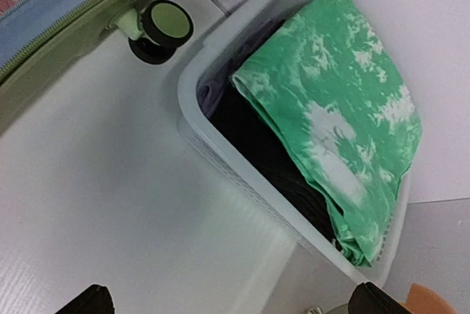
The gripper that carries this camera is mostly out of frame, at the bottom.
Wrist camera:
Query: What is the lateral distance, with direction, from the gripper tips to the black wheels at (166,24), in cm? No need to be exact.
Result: left 6cm
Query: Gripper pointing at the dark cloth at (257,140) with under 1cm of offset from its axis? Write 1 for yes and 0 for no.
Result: 0
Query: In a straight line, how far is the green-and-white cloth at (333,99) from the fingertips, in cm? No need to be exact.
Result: 25cm
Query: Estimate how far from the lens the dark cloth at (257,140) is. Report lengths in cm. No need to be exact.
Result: 26cm
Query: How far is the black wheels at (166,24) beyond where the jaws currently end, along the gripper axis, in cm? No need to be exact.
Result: 23cm
